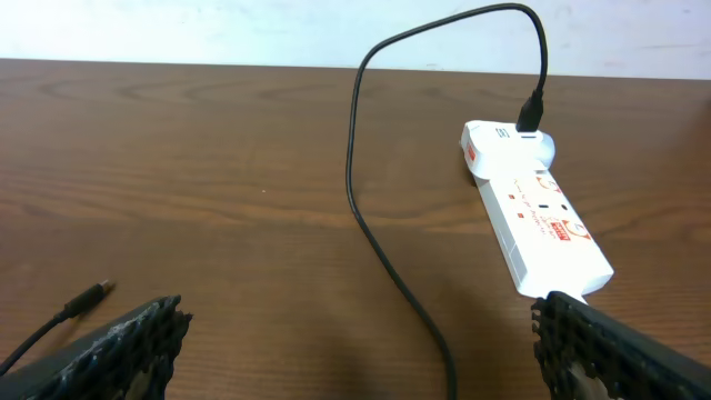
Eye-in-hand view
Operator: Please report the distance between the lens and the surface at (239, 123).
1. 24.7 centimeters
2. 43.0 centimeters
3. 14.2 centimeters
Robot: 2
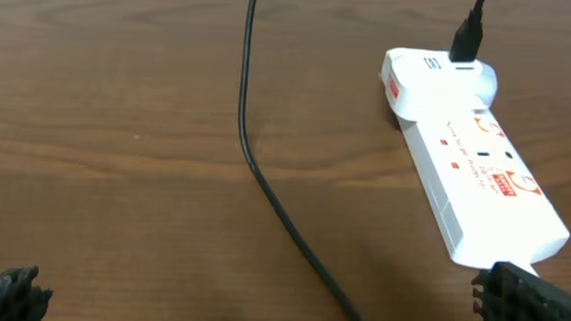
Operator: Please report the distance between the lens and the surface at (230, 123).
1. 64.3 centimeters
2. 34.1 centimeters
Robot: 2
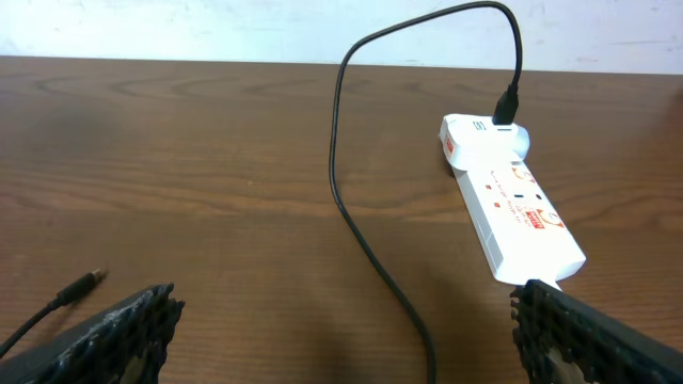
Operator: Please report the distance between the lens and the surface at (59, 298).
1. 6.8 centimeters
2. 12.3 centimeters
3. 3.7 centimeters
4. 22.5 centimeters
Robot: 4
